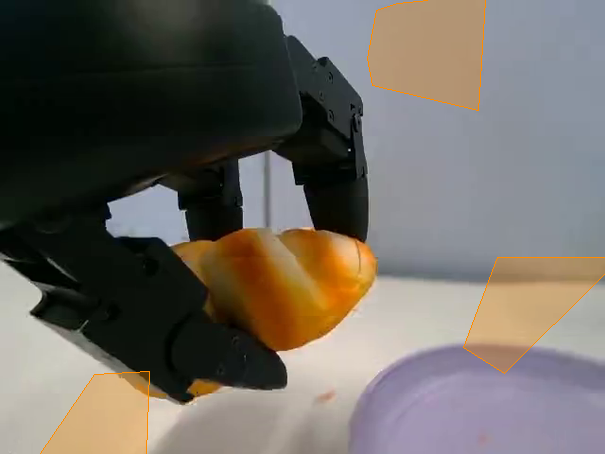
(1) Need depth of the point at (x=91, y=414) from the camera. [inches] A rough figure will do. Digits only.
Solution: 8
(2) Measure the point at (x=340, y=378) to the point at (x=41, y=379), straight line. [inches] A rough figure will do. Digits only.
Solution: 8
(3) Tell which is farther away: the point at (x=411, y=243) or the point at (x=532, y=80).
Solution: point at (x=411, y=243)
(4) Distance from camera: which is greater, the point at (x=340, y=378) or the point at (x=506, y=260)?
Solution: point at (x=506, y=260)
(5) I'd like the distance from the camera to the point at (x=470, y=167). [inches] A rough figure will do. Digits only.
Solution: 17
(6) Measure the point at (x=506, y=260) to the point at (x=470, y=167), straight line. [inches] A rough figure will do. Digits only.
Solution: 5
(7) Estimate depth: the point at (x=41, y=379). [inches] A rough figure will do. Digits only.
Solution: 10
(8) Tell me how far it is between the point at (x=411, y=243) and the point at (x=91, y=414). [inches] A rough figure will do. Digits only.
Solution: 15
